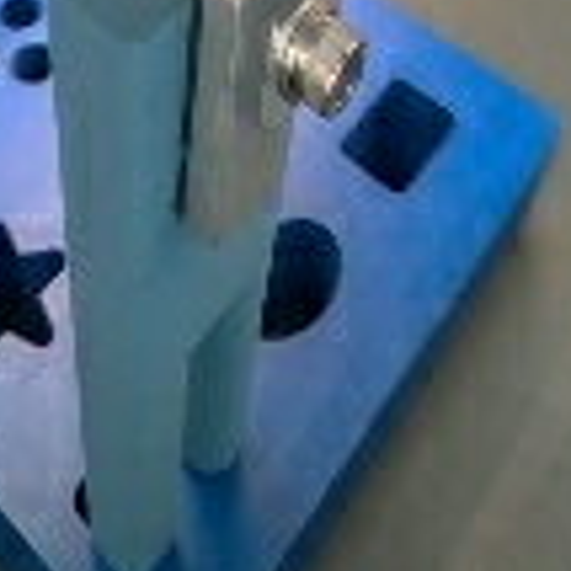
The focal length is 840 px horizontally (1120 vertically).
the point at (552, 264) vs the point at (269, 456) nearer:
The point at (269, 456)
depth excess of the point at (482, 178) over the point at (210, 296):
5.8 inches
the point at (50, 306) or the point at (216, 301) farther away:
The point at (50, 306)
